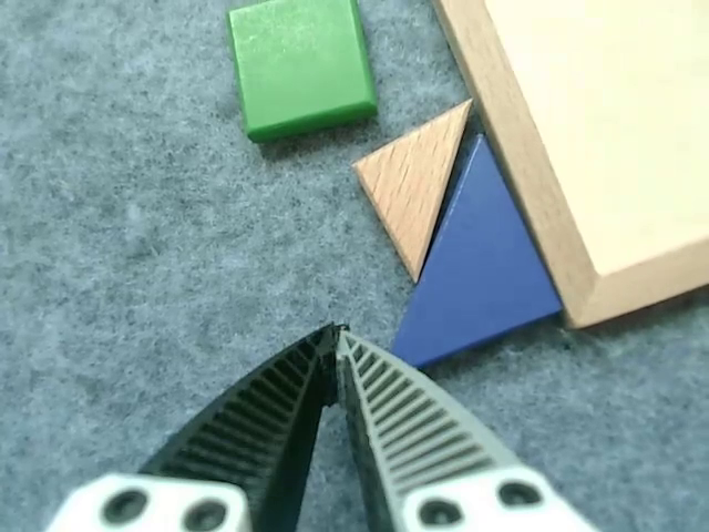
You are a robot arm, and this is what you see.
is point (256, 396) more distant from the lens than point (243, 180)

no

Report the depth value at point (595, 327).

Point (595, 327) sits about 12.5 cm away.

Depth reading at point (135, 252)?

It's roughly 14.0 cm from the lens.

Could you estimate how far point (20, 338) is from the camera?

Depth: 14.2 cm.

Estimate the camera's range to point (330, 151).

13.6 cm from the camera.

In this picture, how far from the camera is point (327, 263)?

Estimated at 13.4 cm.

